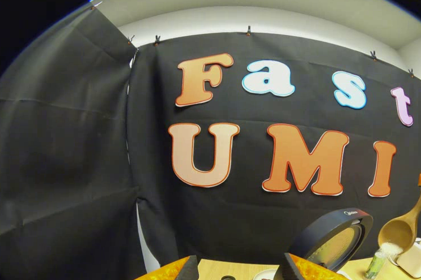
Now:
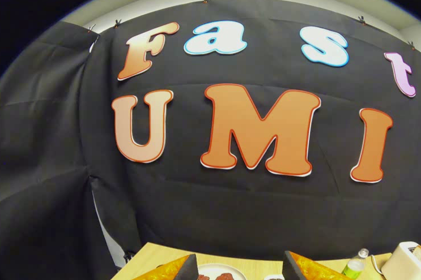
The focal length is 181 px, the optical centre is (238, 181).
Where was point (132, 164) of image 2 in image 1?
[189, 188]
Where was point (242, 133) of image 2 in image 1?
[296, 164]
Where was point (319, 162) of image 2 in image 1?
[347, 184]
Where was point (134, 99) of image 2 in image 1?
[196, 127]
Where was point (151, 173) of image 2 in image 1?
[209, 196]
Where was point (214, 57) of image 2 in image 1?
[269, 97]
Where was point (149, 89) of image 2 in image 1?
[214, 120]
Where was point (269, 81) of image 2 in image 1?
[313, 122]
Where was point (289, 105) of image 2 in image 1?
[328, 143]
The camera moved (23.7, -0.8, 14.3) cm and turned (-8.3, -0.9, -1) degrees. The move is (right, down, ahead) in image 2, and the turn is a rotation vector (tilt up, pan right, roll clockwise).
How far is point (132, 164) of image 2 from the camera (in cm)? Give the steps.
Match in image 1: (189, 188)
Lens distortion: too large to triangulate
Estimated depth: about 66.9 cm
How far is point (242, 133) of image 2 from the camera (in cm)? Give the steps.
Match in image 1: (296, 164)
Lens distortion: too large to triangulate
Estimated depth: about 54.4 cm
